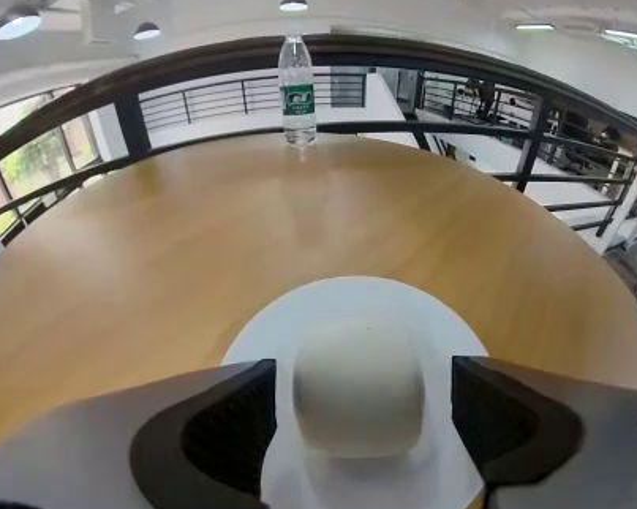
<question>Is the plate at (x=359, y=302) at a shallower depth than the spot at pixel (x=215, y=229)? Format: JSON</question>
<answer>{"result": true}</answer>
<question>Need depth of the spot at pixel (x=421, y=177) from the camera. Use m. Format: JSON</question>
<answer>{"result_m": 0.317}</answer>
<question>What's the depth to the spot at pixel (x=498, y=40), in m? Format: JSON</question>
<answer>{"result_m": 3.775}</answer>
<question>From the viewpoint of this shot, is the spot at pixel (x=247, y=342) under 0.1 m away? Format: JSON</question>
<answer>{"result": false}</answer>
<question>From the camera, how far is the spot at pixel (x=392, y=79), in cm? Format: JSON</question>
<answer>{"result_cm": 503.2}</answer>
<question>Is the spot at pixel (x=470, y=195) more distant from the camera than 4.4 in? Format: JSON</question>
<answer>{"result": true}</answer>
